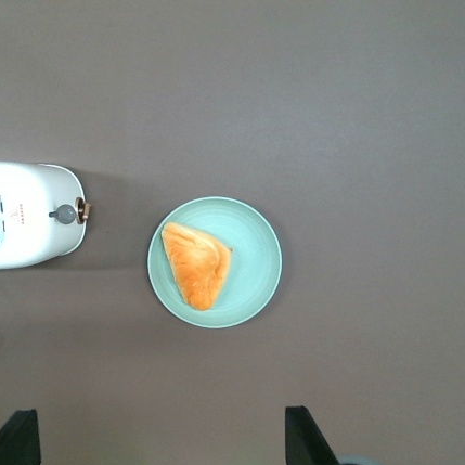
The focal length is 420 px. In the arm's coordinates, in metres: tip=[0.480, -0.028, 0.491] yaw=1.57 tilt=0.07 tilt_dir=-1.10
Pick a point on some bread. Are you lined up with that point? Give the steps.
Bread: pixel (198, 259)
Where the gripper would land: (207, 247)
Gap right in the picture ≈ -0.012 m
Gap up in the picture ≈ -0.017 m
Picture right, in the arm's axes = (cos(yaw), sin(yaw)) = (cos(1.57), sin(1.57)) = (0.001, 1.000)
Picture up, in the arm's axes = (-sin(yaw), cos(yaw)) = (-1.000, 0.001)
Move = gap right · picture right + gap up · picture up = -0.012 · (0.001, 1.000) + (-0.017) · (-1.000, 0.001) = (0.017, -0.012) m
Target = tip + move = (0.480, -0.028) + (0.017, -0.012) = (0.497, -0.040) m
Distance to move = √(0.017² + (-0.012)²) = 0.021 m
Lined up (within 0.02 m)? 0.021 ≥ 0.02, so no
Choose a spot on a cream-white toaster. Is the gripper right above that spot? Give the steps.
Cream-white toaster: pixel (25, 219)
Where the gripper would land: (207, 247)
Gap right in the picture ≈ -0.205 m
Gap up in the picture ≈ 0.051 m
Picture right, in the arm's axes = (cos(yaw), sin(yaw)) = (cos(1.57), sin(1.57)) = (0.001, 1.000)
Picture up, in the arm's axes = (-sin(yaw), cos(yaw)) = (-1.000, 0.001)
Move = gap right · picture right + gap up · picture up = -0.205 · (0.001, 1.000) + 0.051 · (-1.000, 0.001) = (-0.051, -0.205) m
Target = tip + move = (0.480, -0.028) + (-0.051, -0.205) = (0.429, -0.233) m
Distance to move = √((-0.051)² + (-0.205)²) = 0.211 m
Lined up (within 0.02 m)? 0.211 ≥ 0.02, so no
